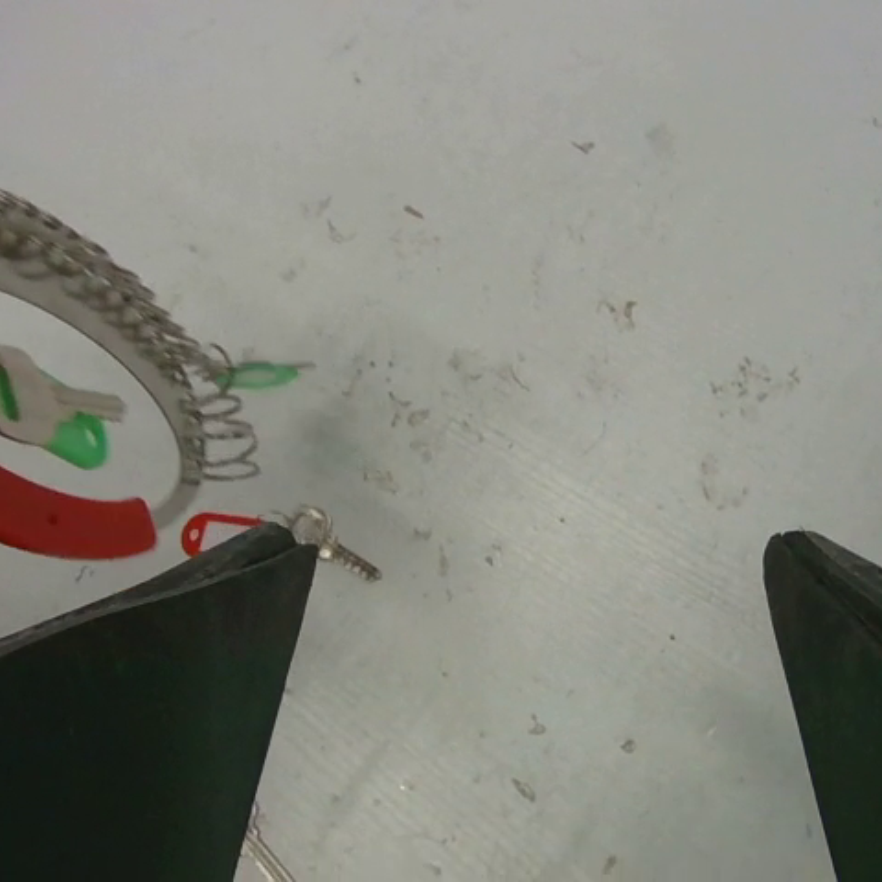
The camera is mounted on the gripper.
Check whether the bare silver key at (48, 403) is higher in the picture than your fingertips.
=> yes
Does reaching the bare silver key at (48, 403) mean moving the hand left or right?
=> left
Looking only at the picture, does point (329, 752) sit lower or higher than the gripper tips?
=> lower
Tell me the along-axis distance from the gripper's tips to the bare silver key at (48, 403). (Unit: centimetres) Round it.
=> about 5cm
